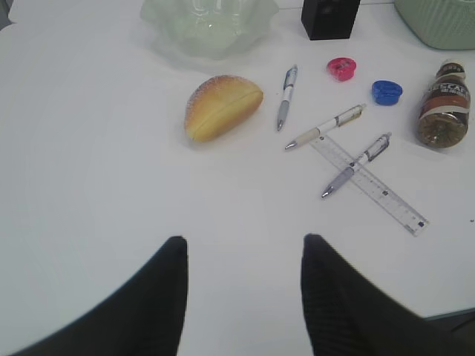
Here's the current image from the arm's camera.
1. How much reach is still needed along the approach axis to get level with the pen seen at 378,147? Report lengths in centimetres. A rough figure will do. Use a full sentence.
Measured along the approach axis, the fingertips are short of the pen seen at 378,147 by 35 centimetres.
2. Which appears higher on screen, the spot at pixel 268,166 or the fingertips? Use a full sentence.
The spot at pixel 268,166 is higher in the camera image.
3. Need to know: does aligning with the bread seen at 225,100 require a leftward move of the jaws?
Yes
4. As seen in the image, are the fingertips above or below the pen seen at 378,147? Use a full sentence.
In the image, the fingertips are below the pen seen at 378,147.
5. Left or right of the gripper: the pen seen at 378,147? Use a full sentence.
Measured against the claw, the pen seen at 378,147 lies right.
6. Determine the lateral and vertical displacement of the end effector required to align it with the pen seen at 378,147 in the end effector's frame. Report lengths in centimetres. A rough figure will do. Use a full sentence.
To line the gripper up with the pen seen at 378,147 in its own frame, it should move 18 centimetres to the right and 7 centimetres down.
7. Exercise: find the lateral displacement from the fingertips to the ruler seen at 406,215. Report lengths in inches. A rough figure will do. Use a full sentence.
The horizontal offset in the image from the tool tip to the ruler seen at 406,215 is 7 inches to the right.
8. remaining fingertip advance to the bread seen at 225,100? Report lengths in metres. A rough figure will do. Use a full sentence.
Moving straight along its axis, the tool tip reaches the level of the bread seen at 225,100 after 0.34 metres.
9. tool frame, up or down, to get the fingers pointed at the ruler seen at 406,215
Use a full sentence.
In gripper coordinates, the vertical direction toward the ruler seen at 406,215 is down.
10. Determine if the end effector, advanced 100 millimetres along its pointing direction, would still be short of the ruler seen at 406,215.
Yes
